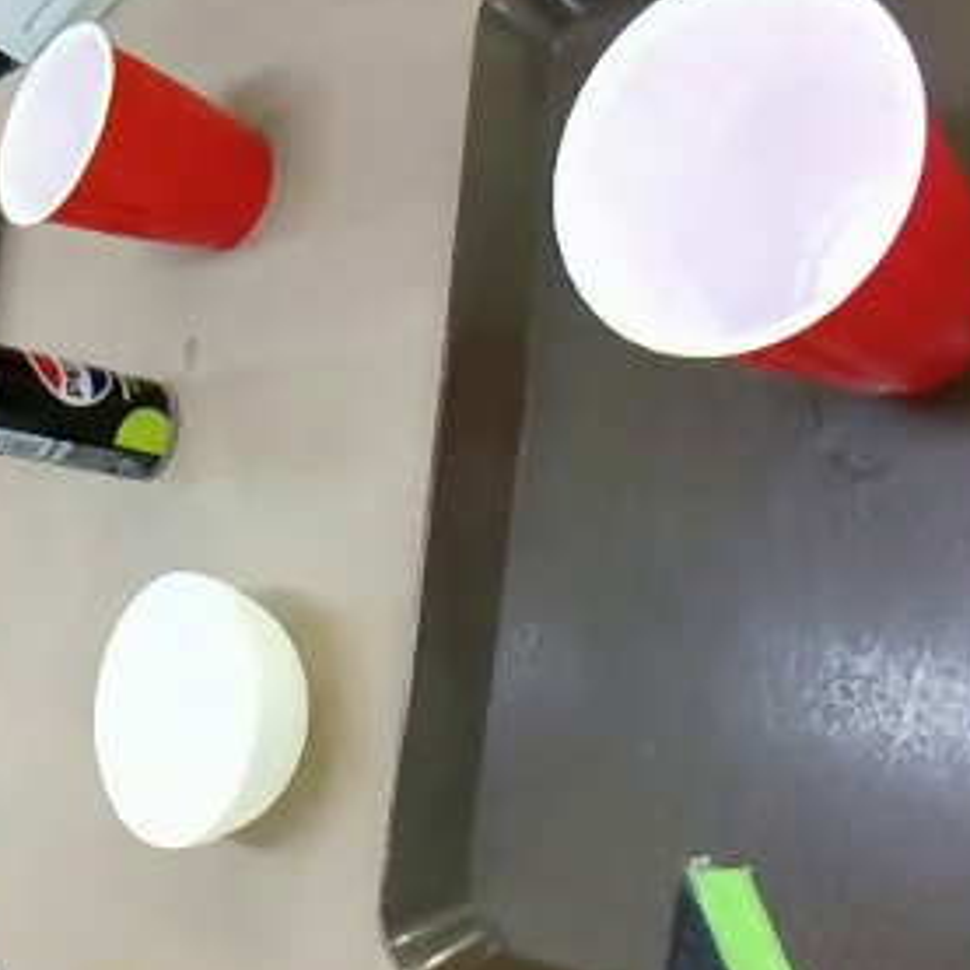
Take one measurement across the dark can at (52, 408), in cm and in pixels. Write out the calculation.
True size ~ 4.8 cm
Edge pixels: (42, 460), (62, 360)
Size in pixels = sqrt((62 - 42)**2 + (460 - 360)**2) = 102 px
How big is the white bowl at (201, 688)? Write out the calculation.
True size ~ 10.7 cm
Edge pixels: (201, 576), (201, 842)
Size in pixels = 842 - 576 = 266 px
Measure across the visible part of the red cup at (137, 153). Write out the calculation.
True size ~ 7.9 cm
Edge pixels: (127, 235), (149, 65)
Size in pixels = sqrt((149 - 127)**2 + (235 - 65)**2) = 171 px
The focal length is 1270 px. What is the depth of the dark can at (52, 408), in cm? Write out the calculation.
Distance from the camera = focal length * true size / size in pixels = 1270 * 4.8 / 102 = 59.8 cm
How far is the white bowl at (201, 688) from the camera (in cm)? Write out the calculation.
Distance from the camera = focal length * true size / size in pixels = 1270 * 10.7 / 266 = 51.1 cm
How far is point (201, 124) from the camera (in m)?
0.565
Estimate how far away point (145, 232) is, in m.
0.582
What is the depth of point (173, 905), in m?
0.576
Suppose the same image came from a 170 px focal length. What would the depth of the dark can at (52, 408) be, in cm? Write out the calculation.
Distance from the camera = focal length * true size / size in pixels = 170 * 4.8 / 102 = 8.0 cm
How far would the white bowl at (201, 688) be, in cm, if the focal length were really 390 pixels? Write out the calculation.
Distance from the camera = focal length * true size / size in pixels = 390 * 10.7 / 266 = 15.7 cm
